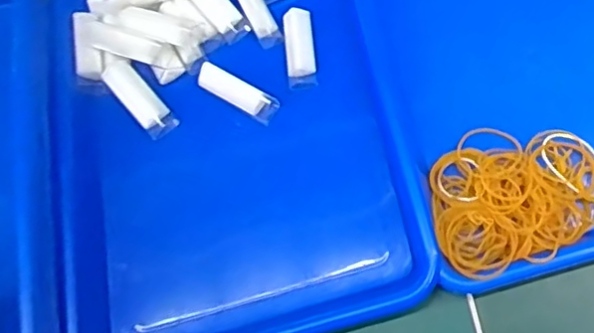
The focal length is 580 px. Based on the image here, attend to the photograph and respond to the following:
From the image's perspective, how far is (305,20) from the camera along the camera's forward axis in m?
0.478

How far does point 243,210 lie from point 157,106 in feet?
0.345

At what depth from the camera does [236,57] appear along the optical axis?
494 millimetres

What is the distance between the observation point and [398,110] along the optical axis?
1.493 ft

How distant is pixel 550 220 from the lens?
14.99 inches

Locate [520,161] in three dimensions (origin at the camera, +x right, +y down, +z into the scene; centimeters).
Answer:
(16.2, -0.2, 39.9)

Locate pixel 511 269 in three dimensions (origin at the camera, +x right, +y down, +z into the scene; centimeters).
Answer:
(14.5, 7.1, 37.8)

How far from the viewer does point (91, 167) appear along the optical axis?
0.483 m

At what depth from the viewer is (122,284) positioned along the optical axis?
1.516 ft

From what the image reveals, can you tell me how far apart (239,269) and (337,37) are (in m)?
0.193

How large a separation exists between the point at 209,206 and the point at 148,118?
3.19 inches

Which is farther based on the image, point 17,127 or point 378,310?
point 17,127

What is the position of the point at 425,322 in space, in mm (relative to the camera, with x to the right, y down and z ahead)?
(94, 111, 419)

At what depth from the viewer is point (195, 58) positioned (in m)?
0.496

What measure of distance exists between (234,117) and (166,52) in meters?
0.074

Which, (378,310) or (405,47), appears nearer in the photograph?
(378,310)

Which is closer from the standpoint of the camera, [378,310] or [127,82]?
[378,310]

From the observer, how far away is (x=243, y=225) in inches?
18.56

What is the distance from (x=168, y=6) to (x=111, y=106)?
0.093 metres

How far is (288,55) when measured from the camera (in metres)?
0.474

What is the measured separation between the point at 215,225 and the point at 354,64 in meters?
0.162
